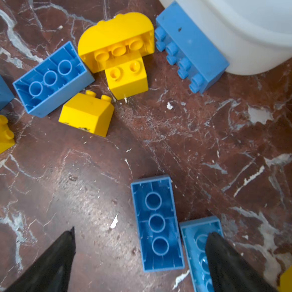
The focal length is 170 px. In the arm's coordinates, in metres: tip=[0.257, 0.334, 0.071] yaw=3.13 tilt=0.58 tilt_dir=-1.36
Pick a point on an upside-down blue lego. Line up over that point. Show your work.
Upside-down blue lego: at (157, 223)
Where the gripper would land: (143, 214)
Offset right in the picture: about 0.010 m
Offset up in the picture: about -0.006 m
Picture right, in the arm's axes = (cos(yaw), sin(yaw)) = (cos(3.13), sin(3.13)) = (-1.000, 0.012)
Picture up, in the arm's axes = (-sin(yaw), cos(yaw)) = (-0.012, -1.000)
Move = offset right * picture right + offset up * picture up = 0.010 * (-1.000, 0.012) + (-0.006) * (-0.012, -1.000) = (-0.010, 0.006) m
New position = tip + move = (0.257, 0.334) + (-0.010, 0.006) = (0.247, 0.340) m
Length of the move = sqrt((-0.010)^2 + 0.006^2) = 0.012 m
Lined up already (within 0.02 m)? 0.012 < 0.02, so yes
